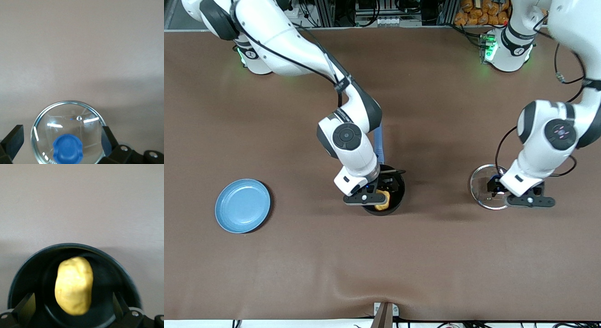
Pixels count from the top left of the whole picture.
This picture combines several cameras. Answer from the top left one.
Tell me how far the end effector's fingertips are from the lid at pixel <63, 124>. 5.4 inches
